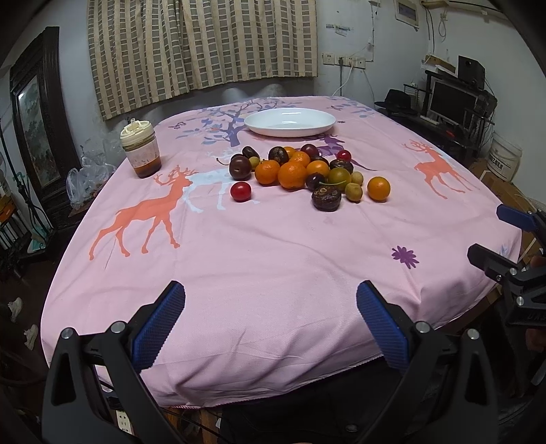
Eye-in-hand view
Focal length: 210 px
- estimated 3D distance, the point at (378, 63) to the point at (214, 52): 116.6 cm.
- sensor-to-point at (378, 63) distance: 106.3 cm.
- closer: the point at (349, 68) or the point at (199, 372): The point at (199, 372).
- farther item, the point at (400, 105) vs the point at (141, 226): The point at (400, 105).
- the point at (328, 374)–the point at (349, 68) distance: 164.0 cm.
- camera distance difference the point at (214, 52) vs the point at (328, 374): 66.3 cm.
